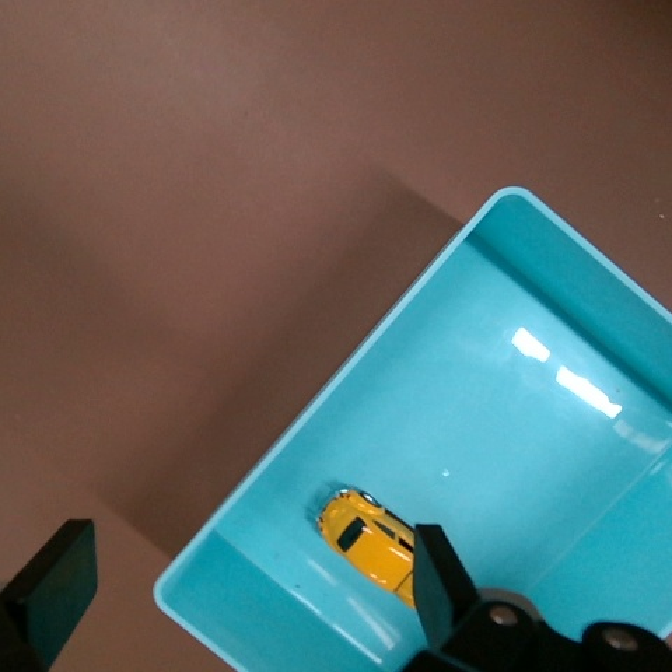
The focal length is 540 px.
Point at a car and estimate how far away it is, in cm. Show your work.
Position in the image: (370, 538)
Edges: (358, 570), (397, 518)
Size in the image = sqrt((397 - 358)**2 + (570 - 518)**2) = 65 px
Physical size ~ 4.6 cm
Distance = focal length * physical size / size in the image = 540 * 4.6 / 65 = 38.2 cm
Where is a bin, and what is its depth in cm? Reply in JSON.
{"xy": [501, 450], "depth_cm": 40.1}
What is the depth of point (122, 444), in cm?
42.2
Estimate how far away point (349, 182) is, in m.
0.392
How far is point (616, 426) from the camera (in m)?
0.391
